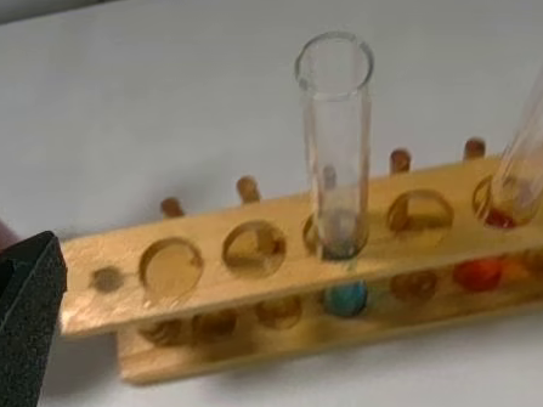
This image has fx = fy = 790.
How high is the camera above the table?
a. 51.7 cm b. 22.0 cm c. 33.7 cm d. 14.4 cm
c
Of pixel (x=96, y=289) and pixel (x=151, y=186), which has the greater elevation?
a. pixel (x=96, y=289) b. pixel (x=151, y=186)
a
